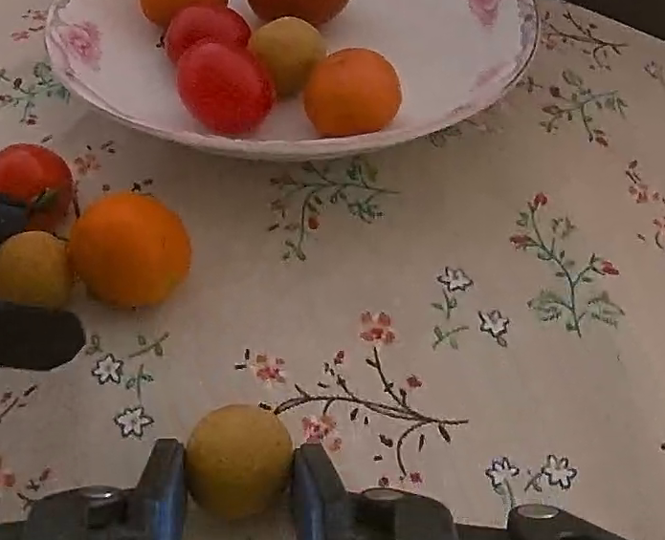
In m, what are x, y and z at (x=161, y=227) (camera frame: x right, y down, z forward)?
(-0.046, -0.012, 0.191)

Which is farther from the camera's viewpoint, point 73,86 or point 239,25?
point 239,25

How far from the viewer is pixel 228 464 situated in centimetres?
13.8

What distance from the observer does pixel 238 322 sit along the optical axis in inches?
7.87

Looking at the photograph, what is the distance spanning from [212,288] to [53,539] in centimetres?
12.8

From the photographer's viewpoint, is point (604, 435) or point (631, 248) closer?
point (604, 435)

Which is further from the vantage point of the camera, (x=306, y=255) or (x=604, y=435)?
(x=306, y=255)

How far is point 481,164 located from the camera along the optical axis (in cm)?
24.2

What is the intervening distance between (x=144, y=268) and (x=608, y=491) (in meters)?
0.14

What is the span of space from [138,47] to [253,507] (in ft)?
0.63

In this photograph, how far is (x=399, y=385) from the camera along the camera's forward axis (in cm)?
18.9

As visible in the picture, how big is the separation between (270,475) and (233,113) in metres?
0.12

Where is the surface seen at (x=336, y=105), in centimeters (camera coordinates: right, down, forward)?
(0.2, -5.1, 22.1)

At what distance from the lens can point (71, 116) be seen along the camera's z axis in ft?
0.84

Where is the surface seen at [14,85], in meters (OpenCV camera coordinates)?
(-0.128, -0.078, 0.267)

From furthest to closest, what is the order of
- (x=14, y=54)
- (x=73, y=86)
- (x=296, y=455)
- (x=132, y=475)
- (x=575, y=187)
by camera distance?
(x=14, y=54) > (x=575, y=187) > (x=73, y=86) > (x=132, y=475) > (x=296, y=455)

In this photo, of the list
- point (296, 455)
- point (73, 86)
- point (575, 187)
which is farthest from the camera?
point (575, 187)

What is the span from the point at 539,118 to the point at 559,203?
45 mm

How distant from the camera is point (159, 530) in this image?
10.0 cm

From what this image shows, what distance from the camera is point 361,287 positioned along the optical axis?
0.21m

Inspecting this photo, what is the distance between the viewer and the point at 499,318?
0.20 m

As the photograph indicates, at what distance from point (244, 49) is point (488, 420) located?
139 millimetres

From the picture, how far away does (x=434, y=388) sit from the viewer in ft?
0.62
